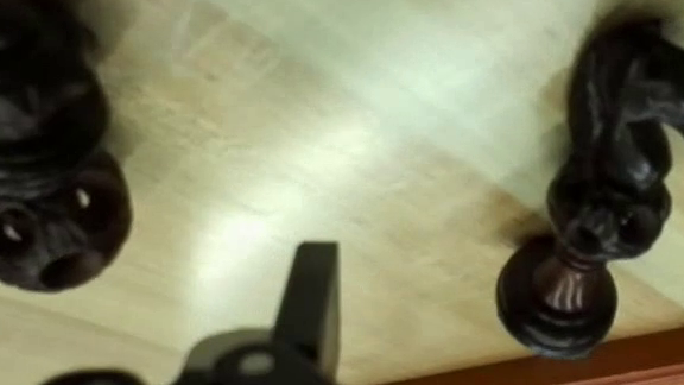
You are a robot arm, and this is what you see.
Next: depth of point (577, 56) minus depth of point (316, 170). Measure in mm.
-33 mm
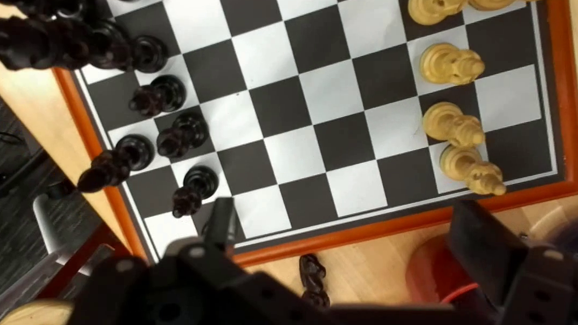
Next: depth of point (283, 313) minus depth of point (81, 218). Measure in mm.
-1400 mm
